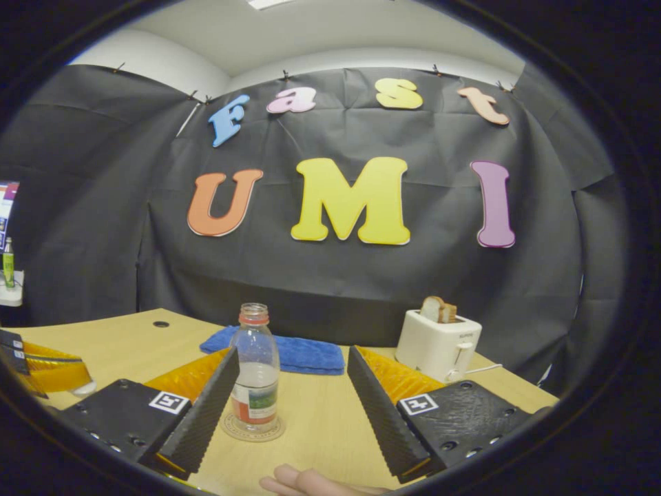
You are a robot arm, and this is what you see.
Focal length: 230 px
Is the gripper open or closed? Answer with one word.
Open
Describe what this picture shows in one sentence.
A gripper's two jaws reach over a wooden table holding a clear bottle, a folded blue cloth and a white toaster with bread in it, in front of a black backdrop with colourful letters spelling "Fast UMI".
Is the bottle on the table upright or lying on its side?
Standing upright
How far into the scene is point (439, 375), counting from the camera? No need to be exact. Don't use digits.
Three hundred forty-one millimetres
